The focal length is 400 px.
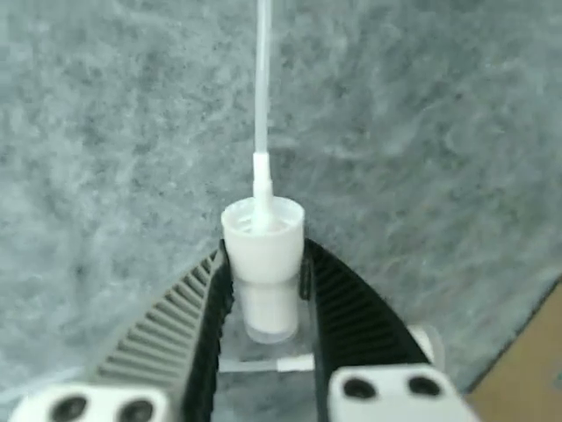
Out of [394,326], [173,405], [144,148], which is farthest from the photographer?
[144,148]

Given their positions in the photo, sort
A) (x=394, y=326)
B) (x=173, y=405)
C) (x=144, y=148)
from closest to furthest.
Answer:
(x=173, y=405) < (x=394, y=326) < (x=144, y=148)

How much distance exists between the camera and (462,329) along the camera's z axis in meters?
0.161

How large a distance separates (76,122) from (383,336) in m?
0.104

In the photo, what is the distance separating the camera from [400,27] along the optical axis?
12.5 centimetres

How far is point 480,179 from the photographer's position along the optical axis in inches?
5.67

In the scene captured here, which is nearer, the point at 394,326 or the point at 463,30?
the point at 394,326

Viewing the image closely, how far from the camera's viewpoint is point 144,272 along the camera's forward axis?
0.134 m

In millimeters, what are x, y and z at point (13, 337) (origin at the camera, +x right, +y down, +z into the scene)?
(-89, 42, 133)

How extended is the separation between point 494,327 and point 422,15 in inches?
4.85

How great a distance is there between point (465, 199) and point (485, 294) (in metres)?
0.042

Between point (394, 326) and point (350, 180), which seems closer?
point (394, 326)

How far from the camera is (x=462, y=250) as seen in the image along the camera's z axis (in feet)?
0.495

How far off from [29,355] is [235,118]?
0.107 metres

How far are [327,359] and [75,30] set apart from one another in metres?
0.110

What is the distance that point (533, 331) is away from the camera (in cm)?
15.9

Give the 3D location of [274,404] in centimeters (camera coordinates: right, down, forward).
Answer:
(-0.2, 7.5, 15.5)

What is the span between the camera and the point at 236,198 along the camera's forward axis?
13.2cm

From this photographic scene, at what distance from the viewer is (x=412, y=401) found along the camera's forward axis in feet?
0.235

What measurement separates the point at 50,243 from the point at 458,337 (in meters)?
0.155

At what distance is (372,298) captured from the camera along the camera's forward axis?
0.341ft

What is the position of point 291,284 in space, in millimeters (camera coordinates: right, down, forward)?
(4, 23, 126)
